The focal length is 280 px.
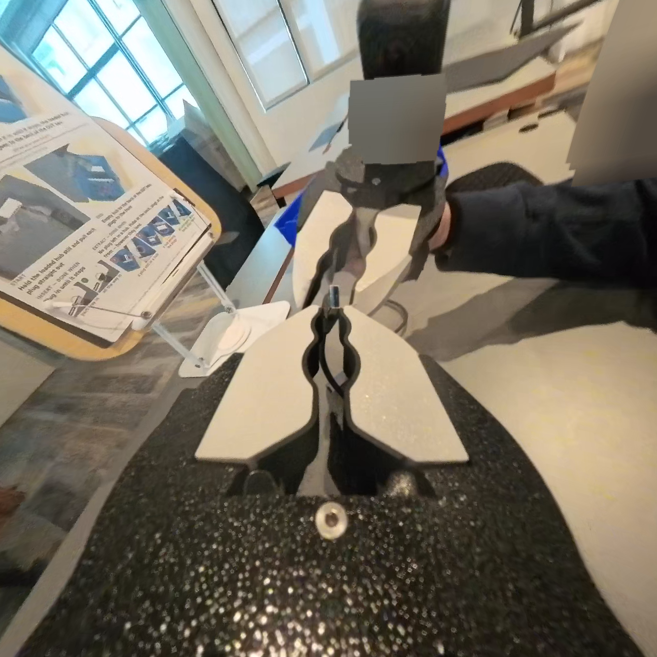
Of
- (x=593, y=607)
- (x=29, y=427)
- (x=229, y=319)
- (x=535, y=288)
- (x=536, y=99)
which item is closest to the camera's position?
(x=593, y=607)

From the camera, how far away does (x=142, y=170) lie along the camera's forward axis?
17.32 inches

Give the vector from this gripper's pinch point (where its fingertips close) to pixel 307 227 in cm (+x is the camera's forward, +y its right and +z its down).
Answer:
(3.9, -1.4, -5.8)

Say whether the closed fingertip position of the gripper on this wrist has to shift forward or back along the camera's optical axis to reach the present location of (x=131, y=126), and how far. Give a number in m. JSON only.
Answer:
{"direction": "forward", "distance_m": 4.071}

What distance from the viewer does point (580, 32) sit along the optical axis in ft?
8.203

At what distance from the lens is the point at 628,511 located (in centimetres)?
19.2

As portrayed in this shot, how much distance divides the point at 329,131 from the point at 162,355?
1905 millimetres

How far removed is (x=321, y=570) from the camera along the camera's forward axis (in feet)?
0.143

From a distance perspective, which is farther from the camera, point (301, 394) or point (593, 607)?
point (301, 394)

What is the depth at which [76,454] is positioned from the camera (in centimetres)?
175.1

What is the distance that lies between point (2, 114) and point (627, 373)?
2.373ft

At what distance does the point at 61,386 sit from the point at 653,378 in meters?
3.636

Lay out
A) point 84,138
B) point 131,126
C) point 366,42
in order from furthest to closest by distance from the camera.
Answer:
point 131,126
point 84,138
point 366,42

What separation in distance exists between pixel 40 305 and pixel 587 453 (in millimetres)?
544

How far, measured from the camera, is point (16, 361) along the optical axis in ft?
8.740

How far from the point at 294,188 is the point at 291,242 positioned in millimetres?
396

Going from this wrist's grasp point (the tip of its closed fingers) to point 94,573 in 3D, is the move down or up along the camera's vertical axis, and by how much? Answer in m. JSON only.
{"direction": "down", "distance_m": 0.050}

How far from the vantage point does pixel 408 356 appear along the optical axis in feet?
0.312

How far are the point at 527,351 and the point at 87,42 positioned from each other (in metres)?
5.865

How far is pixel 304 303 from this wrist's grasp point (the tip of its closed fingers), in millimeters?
26

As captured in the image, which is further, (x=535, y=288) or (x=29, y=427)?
(x=29, y=427)

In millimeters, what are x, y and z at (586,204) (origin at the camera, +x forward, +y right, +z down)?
(244, 229, -110)

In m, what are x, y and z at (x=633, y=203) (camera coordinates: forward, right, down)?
(0.232, 0.257, -0.105)

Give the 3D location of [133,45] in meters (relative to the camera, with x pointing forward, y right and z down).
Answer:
(3.456, -2.439, -3.550)

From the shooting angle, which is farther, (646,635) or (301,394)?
(646,635)

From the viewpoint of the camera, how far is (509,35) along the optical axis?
91.8 cm

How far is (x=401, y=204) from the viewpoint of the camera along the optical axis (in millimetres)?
184
